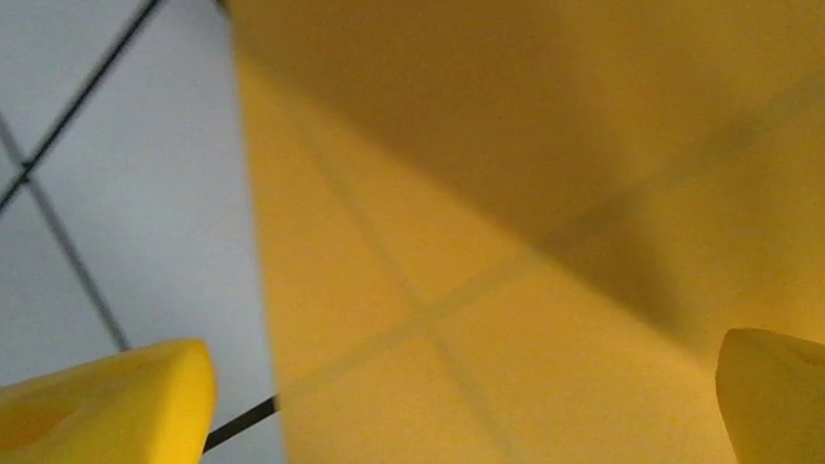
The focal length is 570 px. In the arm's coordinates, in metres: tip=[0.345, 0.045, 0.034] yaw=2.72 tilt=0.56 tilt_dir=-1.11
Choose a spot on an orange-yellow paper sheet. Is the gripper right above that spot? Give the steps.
Orange-yellow paper sheet: at (572, 63)
Where the gripper would land: (510, 316)
Error right in the picture ~ 0.013 m
Error up in the picture ~ 0.050 m
Picture right, in the arm's axes = (cos(yaw), sin(yaw)) = (cos(2.72), sin(2.72)) = (-0.912, 0.409)
Picture up, in the arm's axes = (-sin(yaw), cos(yaw)) = (-0.409, -0.912)
Move = error right * picture right + error up * picture up = 0.013 * (-0.912, 0.409) + 0.050 * (-0.409, -0.912) = (-0.032, -0.040) m
Goal = tip + move = (0.345, 0.045) + (-0.032, -0.040) = (0.313, 0.005) m
Distance to move = sqrt((-0.032)**2 + (-0.040)**2) = 0.051 m
Lined up (within 0.02 m)? 0.051 >= 0.02, so no
